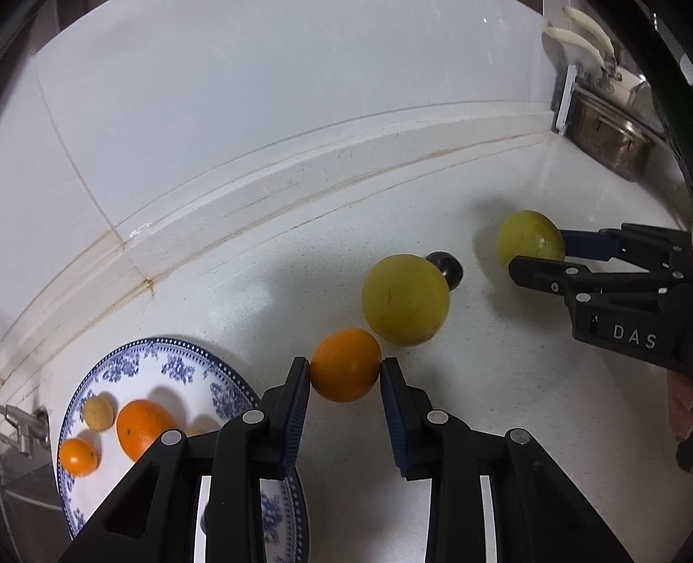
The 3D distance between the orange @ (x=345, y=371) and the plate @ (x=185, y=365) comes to 11.0 cm.
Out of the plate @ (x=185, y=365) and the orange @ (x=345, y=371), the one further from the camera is the plate.
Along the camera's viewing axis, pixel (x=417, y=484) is 10.9 cm out.
